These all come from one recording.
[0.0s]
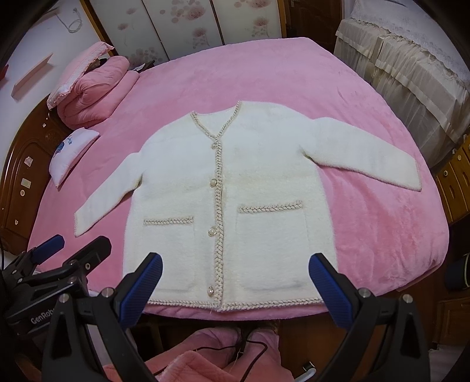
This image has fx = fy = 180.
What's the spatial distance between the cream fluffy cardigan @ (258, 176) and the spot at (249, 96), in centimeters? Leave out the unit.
42.4
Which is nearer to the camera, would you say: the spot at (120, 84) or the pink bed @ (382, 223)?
pink bed @ (382, 223)
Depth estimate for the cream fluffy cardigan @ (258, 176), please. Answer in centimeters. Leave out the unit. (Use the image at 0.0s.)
43.3
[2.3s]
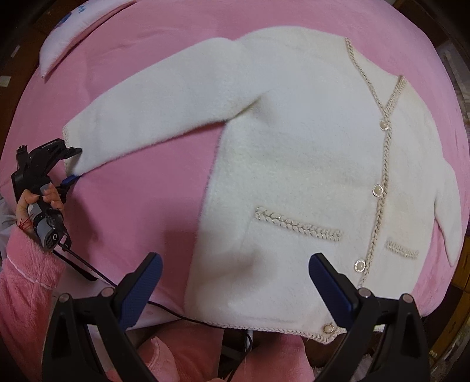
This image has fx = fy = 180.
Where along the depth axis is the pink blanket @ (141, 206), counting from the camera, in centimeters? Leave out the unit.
25.6
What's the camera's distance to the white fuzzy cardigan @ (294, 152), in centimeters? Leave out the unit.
23.8
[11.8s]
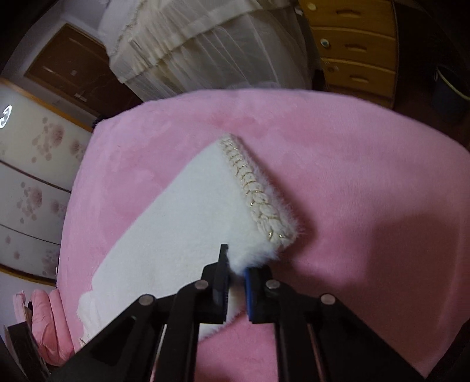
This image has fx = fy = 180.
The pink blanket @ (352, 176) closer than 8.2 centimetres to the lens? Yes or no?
No.
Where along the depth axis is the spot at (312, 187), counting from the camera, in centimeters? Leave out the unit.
12.2
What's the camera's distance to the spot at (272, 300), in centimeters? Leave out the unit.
7.4
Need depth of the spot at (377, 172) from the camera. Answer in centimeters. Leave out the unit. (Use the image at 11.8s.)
10.1
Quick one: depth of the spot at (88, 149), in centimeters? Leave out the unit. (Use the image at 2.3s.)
24.6
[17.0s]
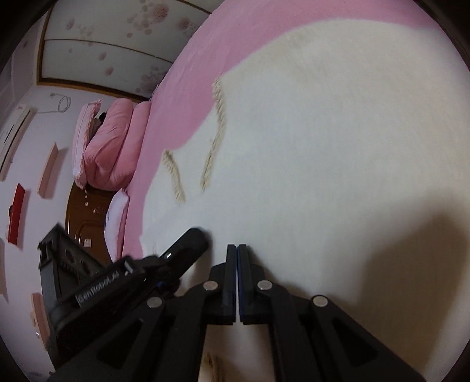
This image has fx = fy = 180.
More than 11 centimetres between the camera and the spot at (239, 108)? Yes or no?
Yes.
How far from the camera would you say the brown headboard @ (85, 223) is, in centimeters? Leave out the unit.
104.8
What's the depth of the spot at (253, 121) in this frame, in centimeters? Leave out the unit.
14.4
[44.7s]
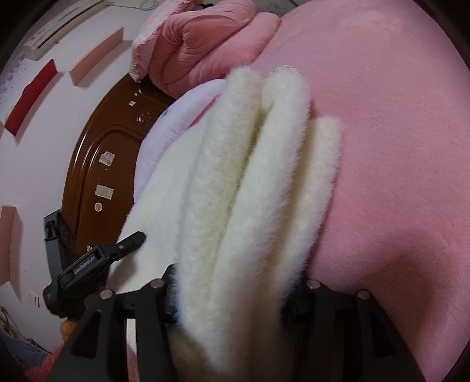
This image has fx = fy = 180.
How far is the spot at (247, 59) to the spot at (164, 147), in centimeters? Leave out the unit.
46.7
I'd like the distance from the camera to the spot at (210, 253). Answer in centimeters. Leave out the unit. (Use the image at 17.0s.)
16.3
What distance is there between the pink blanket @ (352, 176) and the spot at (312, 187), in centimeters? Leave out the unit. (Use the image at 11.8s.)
3.2
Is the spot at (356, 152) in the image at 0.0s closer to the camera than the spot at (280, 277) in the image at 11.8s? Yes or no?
No.
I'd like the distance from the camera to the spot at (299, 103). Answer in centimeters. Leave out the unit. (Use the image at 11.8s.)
14.8
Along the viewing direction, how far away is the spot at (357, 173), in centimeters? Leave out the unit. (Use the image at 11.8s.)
10.9
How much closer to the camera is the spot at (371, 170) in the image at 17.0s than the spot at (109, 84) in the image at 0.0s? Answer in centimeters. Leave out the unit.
82.0
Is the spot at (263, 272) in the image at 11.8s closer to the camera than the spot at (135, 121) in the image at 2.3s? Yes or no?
Yes.
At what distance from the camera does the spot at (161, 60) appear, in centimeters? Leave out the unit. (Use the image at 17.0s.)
142.1
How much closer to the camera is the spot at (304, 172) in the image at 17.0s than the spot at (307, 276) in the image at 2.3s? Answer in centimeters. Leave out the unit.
14.8
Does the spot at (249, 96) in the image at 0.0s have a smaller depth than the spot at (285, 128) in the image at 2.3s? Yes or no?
No.
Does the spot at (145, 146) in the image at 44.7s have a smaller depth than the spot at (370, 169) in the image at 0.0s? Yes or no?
No.
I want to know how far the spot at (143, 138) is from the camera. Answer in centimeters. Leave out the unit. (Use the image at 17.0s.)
104.2
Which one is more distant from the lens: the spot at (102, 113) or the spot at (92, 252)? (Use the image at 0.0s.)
spot at (102, 113)
